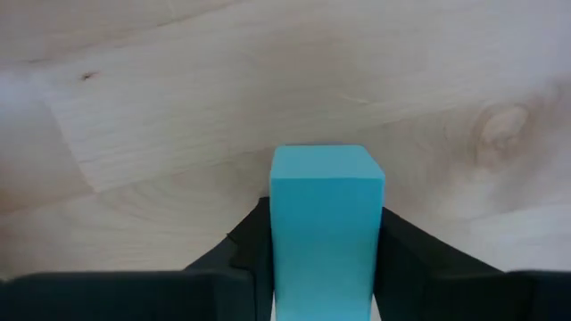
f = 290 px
real distance point (114, 262) to the teal block at (326, 222) - 4.0 in
distance between point (499, 247) and point (271, 94) - 5.1 in
Euclidean distance point (475, 130) to point (78, 80) - 5.6 in
point (202, 82) → point (347, 293) length - 3.2 in
point (475, 130) depth estimate - 4.4 in
the teal block at (326, 222) depth (from camera) - 3.1 in
point (202, 82) z distance from camera - 3.8 in
lens-to-point (271, 94) distance - 3.9 in
